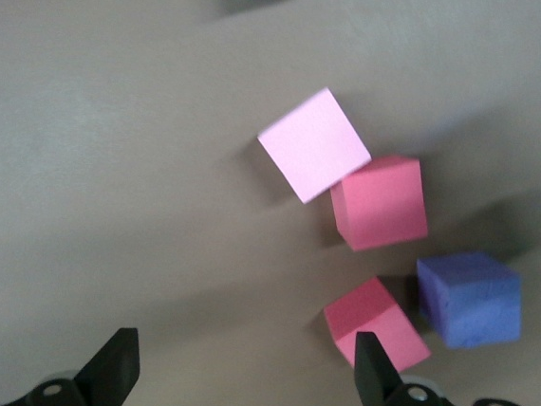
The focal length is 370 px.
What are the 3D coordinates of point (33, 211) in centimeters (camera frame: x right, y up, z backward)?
(-21.5, -0.7, -33.1)

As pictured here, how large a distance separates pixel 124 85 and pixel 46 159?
0.316 ft

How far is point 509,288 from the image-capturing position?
0.296m

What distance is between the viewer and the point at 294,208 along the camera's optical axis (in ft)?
1.105

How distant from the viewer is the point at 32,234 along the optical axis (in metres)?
0.336

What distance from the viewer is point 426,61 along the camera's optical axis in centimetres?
31.3

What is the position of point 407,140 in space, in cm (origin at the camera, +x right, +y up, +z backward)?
(12.2, 5.5, -32.7)

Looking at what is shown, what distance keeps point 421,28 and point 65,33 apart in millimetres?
295

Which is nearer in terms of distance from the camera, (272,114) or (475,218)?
(272,114)

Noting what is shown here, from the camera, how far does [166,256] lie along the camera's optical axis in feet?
1.127

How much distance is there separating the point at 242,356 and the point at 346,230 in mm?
176

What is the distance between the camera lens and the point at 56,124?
31.6 centimetres

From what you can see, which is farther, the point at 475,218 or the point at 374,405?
the point at 475,218

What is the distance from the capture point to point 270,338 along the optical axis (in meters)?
0.364

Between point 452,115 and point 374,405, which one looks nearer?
point 374,405

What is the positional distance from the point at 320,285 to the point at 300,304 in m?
0.028

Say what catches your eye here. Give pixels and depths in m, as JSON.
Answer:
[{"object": "red block", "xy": [377, 323], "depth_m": 0.300}]

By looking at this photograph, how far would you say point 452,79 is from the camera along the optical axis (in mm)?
317
